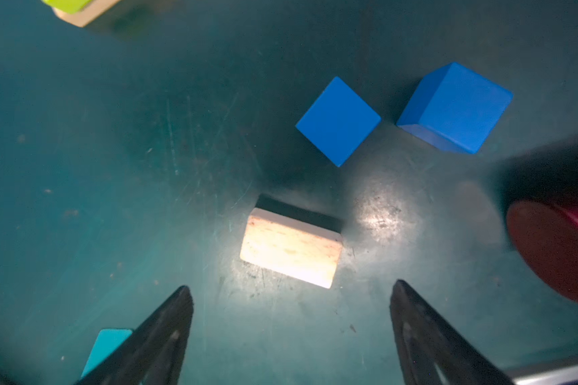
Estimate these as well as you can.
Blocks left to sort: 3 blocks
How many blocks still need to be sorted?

3 blocks

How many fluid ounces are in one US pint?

There are 16 US fluid ounces in one US pint.

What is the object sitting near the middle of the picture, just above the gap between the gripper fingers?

A tan block

Can you estimate how long the tan block @ (291, 247) is? Give it in centimetres.

5.9 centimeters

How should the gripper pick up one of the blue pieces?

Grip it gently by opposite sides

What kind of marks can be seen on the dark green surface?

Scratches and small specks

